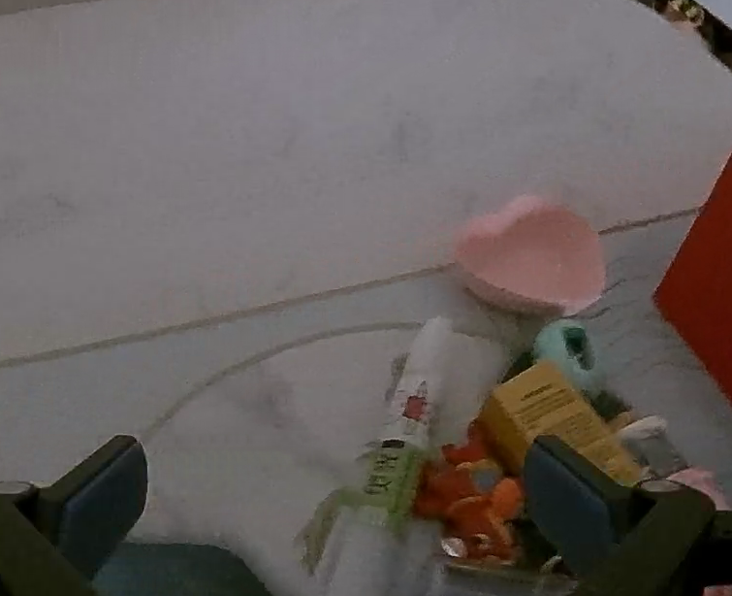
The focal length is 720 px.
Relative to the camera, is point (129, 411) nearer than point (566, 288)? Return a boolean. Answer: True
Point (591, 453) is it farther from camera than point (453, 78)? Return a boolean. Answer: False
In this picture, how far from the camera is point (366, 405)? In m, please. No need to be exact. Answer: 0.27 m.
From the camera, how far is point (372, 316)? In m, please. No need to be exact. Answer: 0.30 m.
